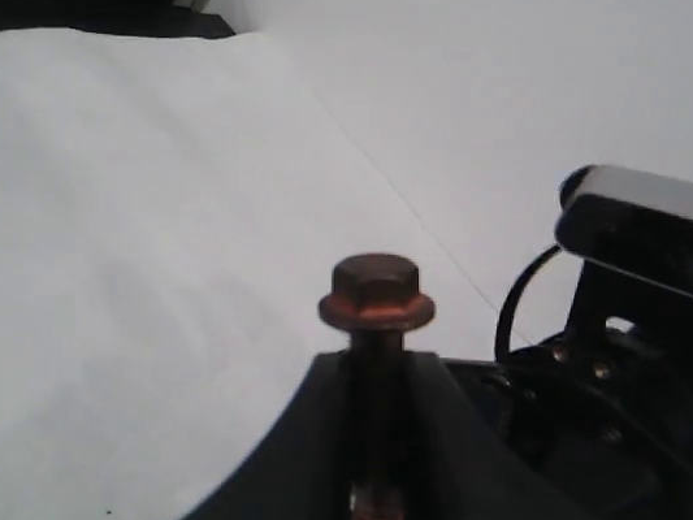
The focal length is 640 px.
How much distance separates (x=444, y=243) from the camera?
74.1 cm

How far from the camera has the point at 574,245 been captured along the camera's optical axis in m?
0.18

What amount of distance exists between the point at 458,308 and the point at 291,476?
61.7cm

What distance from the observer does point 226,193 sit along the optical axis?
531mm

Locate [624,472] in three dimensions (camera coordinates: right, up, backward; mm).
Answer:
(73, -55, -170)

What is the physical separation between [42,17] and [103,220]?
209 millimetres

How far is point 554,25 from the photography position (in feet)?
2.01

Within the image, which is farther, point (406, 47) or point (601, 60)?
point (406, 47)

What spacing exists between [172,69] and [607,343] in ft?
1.65

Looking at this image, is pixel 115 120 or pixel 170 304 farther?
pixel 115 120

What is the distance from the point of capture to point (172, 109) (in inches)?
21.60

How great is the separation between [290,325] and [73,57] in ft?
0.88

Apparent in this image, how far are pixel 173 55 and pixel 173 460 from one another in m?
0.39

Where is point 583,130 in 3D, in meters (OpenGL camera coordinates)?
(0.236, 0.129, -0.631)

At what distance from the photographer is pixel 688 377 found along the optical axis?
0.19 meters

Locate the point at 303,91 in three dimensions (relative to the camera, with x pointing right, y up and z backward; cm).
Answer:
(-5.0, 19.8, -74.8)

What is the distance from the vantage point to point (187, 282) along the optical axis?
0.44 metres

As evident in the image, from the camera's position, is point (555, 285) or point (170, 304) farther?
point (555, 285)

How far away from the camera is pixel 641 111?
23.65 inches

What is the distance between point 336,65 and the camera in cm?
73.5

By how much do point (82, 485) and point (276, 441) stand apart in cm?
27.1

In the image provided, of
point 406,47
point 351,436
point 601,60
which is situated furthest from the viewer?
point 406,47

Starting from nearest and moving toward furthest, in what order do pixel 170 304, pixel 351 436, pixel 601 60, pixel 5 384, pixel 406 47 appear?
pixel 351 436 < pixel 5 384 < pixel 170 304 < pixel 601 60 < pixel 406 47
